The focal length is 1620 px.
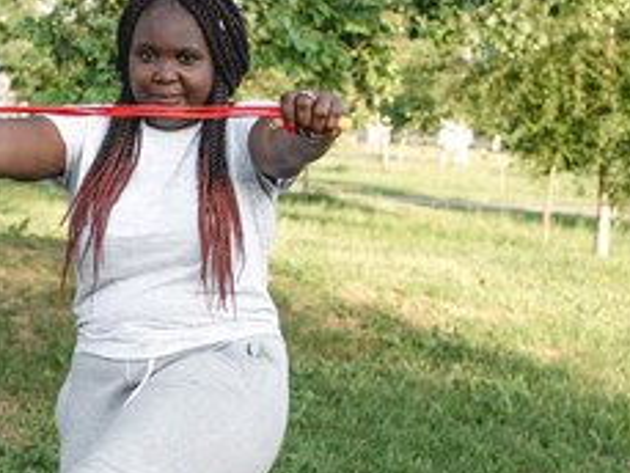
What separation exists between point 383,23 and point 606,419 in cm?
258

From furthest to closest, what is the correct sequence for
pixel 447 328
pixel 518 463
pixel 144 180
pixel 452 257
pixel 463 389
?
1. pixel 452 257
2. pixel 447 328
3. pixel 463 389
4. pixel 518 463
5. pixel 144 180

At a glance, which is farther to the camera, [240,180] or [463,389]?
[463,389]

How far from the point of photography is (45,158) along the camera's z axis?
10.7 ft

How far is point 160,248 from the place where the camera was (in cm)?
312

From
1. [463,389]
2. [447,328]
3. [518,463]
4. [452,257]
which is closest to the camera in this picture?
[518,463]

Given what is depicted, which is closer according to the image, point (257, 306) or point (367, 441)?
point (257, 306)

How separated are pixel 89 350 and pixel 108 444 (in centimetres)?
28

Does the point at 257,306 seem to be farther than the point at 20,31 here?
No

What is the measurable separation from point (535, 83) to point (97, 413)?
1671 cm

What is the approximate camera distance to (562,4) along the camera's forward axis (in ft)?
37.9

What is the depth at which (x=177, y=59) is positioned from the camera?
3195 mm

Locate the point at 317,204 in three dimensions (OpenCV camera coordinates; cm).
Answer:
(4, -57, 2936)

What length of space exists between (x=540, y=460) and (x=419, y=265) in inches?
388

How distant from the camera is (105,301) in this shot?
3165 mm

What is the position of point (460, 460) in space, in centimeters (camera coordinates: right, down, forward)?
(72, 110, 799)

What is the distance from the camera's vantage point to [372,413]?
357 inches

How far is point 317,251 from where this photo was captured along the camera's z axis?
1892cm

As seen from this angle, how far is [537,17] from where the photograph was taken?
528 inches

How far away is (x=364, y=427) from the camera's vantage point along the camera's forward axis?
28.5ft

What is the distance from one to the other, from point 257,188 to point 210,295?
0.25 m

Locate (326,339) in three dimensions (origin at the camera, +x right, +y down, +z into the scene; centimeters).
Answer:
(8, 74, 1168)

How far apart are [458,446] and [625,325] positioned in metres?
5.61
